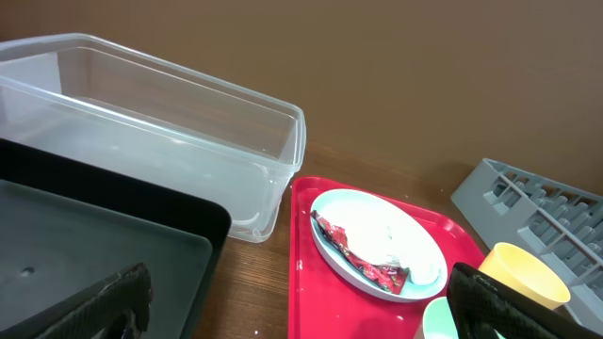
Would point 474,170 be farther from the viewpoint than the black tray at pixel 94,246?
yes
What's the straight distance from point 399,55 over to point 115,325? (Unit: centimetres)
56.0 centimetres
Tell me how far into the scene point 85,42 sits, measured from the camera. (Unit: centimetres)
39.3 centimetres
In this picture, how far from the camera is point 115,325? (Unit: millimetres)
81 millimetres
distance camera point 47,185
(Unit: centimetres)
29.2 centimetres
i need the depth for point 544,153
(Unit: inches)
24.7 inches
